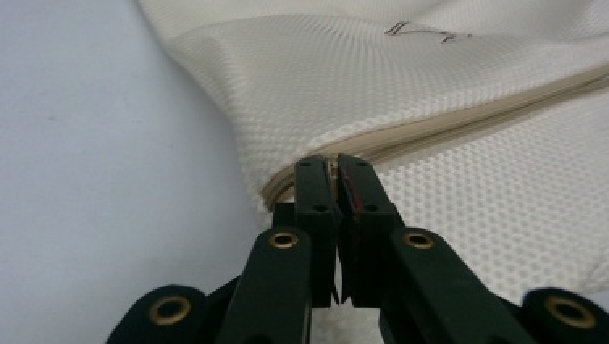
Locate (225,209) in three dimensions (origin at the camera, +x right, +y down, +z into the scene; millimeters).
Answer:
(-47, 22, 206)

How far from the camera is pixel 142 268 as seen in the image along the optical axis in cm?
17.8

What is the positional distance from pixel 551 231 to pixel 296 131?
13.4 centimetres

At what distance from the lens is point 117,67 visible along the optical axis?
10.15 inches

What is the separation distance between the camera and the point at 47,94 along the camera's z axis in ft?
0.757

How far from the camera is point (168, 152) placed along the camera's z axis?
222 mm

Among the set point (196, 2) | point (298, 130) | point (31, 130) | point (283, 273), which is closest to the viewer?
point (283, 273)

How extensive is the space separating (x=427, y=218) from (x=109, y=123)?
204 mm

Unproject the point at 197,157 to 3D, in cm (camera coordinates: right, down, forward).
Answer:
(-6.9, -0.9, 22.4)

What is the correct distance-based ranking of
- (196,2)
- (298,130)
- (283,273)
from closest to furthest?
(283,273) < (298,130) < (196,2)

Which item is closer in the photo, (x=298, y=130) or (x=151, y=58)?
(x=298, y=130)

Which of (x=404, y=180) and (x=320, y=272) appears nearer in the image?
(x=320, y=272)

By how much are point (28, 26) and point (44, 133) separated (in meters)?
0.119

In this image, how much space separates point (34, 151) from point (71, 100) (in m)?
0.045

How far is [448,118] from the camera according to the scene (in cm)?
18.2

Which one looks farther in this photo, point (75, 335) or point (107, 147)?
point (107, 147)

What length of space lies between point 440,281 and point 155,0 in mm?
349

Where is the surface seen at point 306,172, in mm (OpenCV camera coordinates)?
(0, 0, 104)

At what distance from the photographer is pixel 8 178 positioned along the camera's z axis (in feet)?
0.629

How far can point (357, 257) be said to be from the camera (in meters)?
0.081

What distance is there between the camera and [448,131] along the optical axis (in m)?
0.185

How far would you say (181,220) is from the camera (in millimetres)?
197
